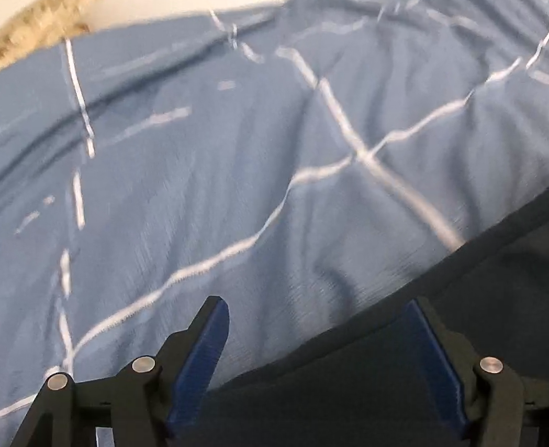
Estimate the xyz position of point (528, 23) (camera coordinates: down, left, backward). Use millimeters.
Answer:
(-358, -433, -349)

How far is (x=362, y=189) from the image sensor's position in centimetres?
25.4

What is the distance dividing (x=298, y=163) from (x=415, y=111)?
0.149 meters

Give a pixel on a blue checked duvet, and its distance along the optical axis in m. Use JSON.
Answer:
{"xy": [215, 177], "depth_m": 0.278}

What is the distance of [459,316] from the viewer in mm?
152

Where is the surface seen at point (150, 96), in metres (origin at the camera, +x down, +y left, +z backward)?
(-0.210, 0.215, -0.486)

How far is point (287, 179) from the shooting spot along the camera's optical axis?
0.265 m

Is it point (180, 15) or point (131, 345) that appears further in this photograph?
point (180, 15)

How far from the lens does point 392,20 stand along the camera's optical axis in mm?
456

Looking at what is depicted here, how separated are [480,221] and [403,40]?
0.333 m

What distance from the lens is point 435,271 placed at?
0.179m

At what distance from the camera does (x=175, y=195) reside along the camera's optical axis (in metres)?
0.268

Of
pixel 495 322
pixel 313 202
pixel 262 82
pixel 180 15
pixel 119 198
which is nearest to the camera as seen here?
pixel 495 322

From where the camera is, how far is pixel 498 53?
32.2 centimetres

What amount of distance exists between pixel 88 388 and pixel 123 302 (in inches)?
6.54

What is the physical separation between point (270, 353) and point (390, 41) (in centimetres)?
44.6

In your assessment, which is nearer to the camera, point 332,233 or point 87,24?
point 332,233

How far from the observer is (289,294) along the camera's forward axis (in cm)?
21.2

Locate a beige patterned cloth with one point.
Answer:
(37, 20)
